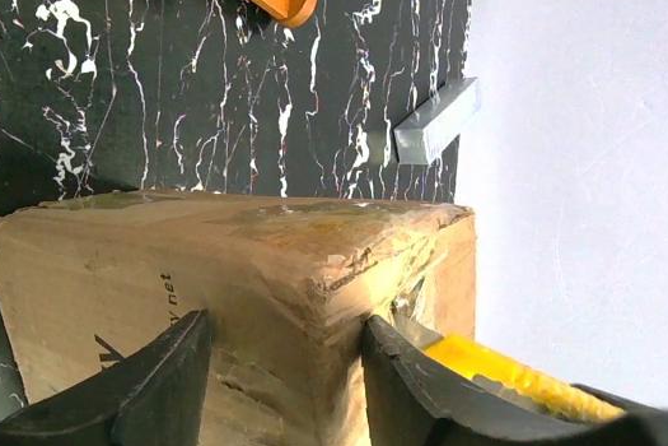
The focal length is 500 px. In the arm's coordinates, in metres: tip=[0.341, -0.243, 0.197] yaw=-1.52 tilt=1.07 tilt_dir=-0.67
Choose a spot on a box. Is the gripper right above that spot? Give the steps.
Box: pixel (93, 274)
Where the gripper would land: (17, 259)
Gap right in the image ≈ -0.019 m (measured parallel to the ground, though from here the point appears right of the landing spot)
Gap up in the image ≈ 0.008 m (measured parallel to the ground, though from here the point appears below the landing spot)
Image right, in the arm's axes = (cos(yaw), sin(yaw)) = (cos(-1.52), sin(-1.52)) = (0.051, -0.999)
Image up, in the arm's axes = (-sin(yaw), cos(yaw)) = (0.999, 0.051)
Move = gap right * image right + gap up * image up = -0.019 * (0.051, -0.999) + 0.008 * (0.999, 0.051) = (0.007, 0.019) m
Target = tip + move = (0.341, -0.243) + (0.007, 0.019) = (0.348, -0.224) m
Distance to move = sqrt(0.007^2 + 0.019^2) = 0.02025 m
Lined up (within 0.02 m)? 0.02025 >= 0.02, so no
